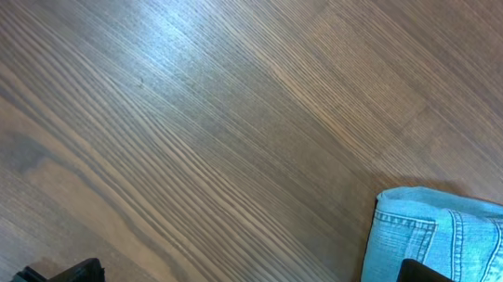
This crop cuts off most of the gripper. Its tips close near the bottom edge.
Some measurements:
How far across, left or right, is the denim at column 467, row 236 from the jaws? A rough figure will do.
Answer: right by 23 cm
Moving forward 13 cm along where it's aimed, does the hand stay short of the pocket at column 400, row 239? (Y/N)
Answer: Y
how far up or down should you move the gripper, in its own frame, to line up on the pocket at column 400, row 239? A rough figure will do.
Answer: down by 14 cm
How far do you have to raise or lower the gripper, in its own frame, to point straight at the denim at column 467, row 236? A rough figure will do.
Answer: down by 13 cm
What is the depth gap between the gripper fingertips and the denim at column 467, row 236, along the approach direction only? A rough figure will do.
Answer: 18 cm
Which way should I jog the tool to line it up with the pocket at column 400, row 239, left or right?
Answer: right
